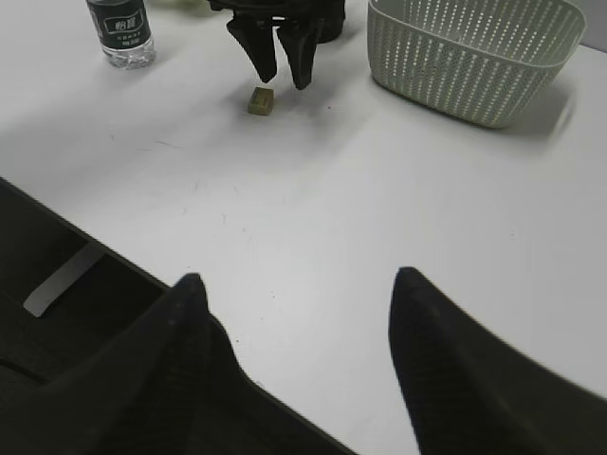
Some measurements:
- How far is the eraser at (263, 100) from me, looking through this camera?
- around 504 millimetres
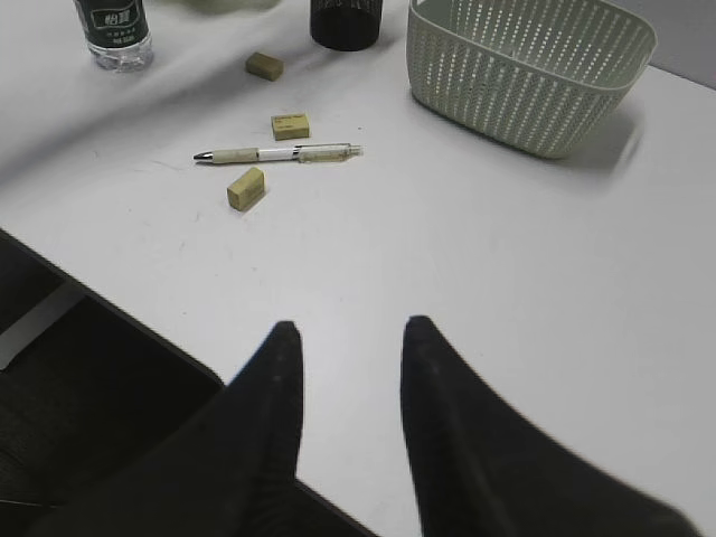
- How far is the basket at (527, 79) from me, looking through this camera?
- around 451 millimetres
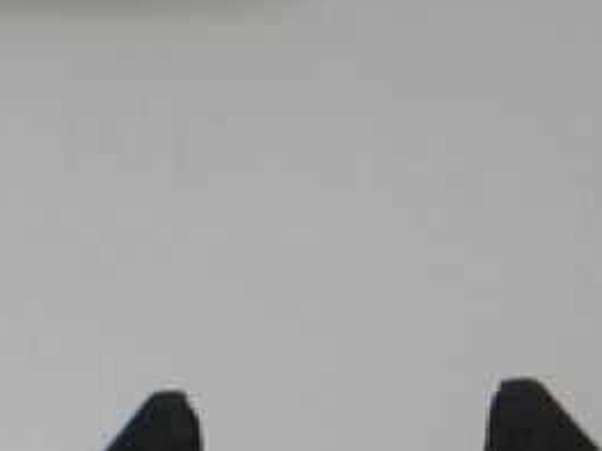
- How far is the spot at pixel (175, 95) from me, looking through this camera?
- around 472 millimetres
